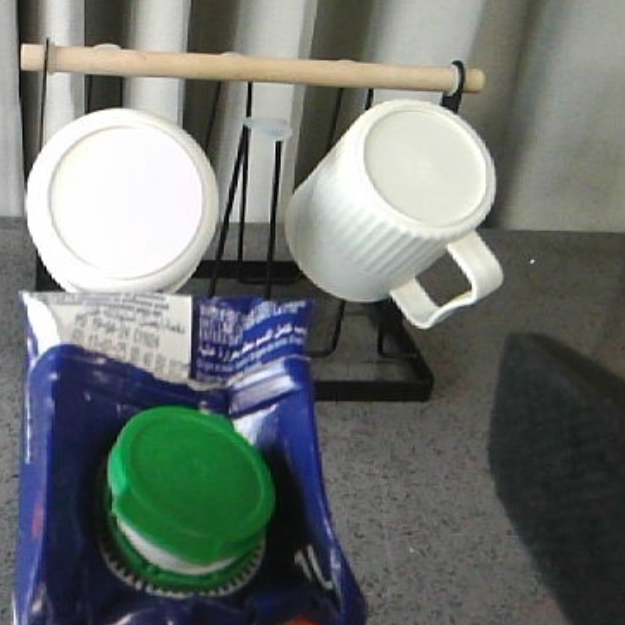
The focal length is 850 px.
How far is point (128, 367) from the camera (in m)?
0.174
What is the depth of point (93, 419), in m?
0.165
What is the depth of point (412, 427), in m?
0.457
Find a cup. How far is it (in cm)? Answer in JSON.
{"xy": [402, 191], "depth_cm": 39.3}
